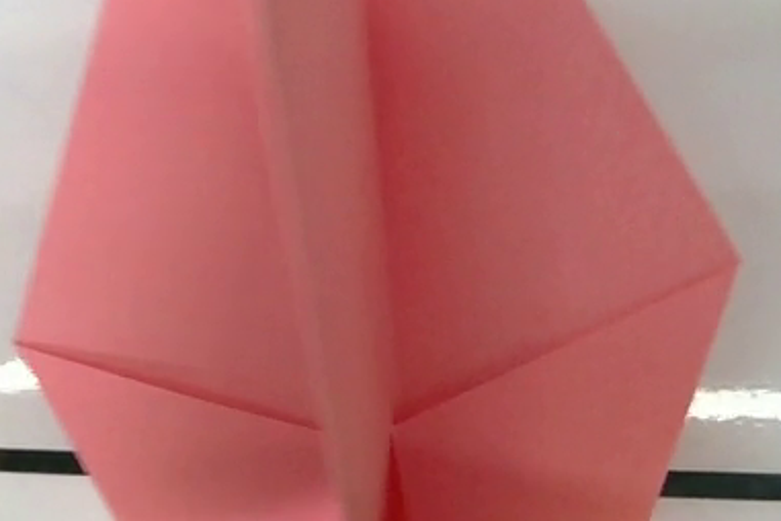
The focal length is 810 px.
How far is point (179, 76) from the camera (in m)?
0.119
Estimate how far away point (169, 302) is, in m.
0.121
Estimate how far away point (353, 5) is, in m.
0.114
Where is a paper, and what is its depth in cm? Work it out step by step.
Position in the image: (386, 269)
Opposite edges: (73, 443), (645, 105)
Span in the image = sqrt((645 - 73)^2 + (443 - 105)^2) = 664 px
True span ≈ 9.7 cm
Depth = focal length * true span / span in the image = 810 * 9.7 / 664 = 11.8 cm
